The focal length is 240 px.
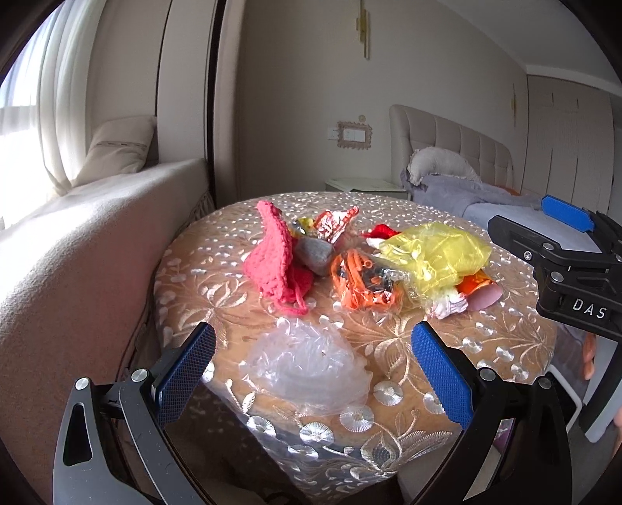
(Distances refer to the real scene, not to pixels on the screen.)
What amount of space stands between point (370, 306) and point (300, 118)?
1526 mm

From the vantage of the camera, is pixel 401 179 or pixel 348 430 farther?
pixel 401 179

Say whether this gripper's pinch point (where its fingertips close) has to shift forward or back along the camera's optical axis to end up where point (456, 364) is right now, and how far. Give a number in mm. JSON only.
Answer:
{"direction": "back", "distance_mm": 58}

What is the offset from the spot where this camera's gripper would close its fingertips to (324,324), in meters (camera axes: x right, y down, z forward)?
(0.013, 0.030, 0.109)

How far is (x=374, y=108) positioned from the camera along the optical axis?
146.4 centimetres

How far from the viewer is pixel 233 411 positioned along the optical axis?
6.08 inches

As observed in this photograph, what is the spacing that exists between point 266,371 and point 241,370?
0.173ft

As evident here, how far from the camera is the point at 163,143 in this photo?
88.0cm

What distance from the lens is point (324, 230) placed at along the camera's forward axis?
0.33 m

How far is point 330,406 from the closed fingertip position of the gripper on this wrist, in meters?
0.06

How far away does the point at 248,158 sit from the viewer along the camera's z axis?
1407 mm

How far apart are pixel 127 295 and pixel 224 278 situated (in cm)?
13.3

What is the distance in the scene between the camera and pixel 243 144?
134.9 cm

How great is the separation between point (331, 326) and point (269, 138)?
4.792 feet

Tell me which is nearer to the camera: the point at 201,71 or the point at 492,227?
the point at 492,227

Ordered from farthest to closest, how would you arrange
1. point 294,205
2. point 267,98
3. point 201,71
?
point 267,98
point 201,71
point 294,205

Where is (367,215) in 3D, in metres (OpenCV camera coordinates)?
(0.136, -0.110, 0.572)

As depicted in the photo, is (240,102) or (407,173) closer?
(240,102)

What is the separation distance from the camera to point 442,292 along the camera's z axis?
0.23m

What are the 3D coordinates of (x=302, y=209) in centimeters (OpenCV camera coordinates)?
(-2.5, -12.8, 59.0)

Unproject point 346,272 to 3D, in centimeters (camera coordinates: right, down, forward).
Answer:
(3.5, 1.2, 24.5)

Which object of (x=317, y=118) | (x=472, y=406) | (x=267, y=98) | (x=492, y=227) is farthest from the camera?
(x=317, y=118)

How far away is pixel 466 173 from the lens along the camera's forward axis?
5.091 ft

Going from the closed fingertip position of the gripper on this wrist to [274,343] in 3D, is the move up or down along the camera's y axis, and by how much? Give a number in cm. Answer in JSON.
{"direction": "down", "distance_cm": 2.2}

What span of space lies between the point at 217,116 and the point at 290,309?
0.98 m

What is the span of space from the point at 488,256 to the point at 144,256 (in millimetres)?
444

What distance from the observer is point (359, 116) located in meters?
1.47
